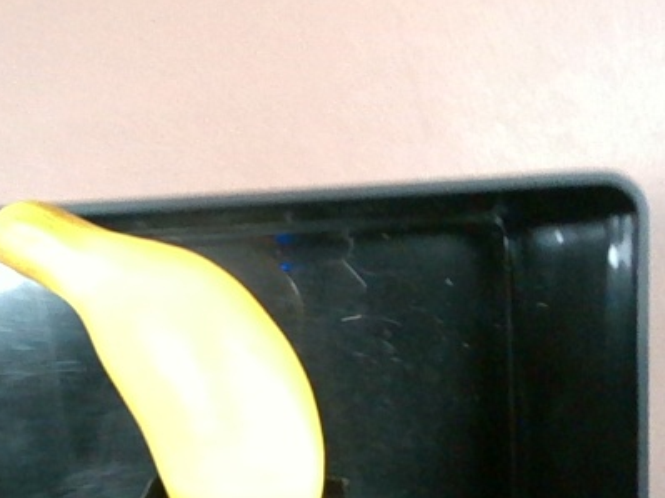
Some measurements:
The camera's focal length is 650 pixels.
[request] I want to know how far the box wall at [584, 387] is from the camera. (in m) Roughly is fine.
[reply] 0.24 meters
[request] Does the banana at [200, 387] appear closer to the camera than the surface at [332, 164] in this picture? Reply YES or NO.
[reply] YES
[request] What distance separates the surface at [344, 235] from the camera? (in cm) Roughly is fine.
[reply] 29 centimeters
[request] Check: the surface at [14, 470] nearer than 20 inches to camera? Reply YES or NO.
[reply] YES
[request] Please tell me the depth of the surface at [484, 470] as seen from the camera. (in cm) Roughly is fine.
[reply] 30 centimeters
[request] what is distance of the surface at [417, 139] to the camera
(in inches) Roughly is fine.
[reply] 12 inches
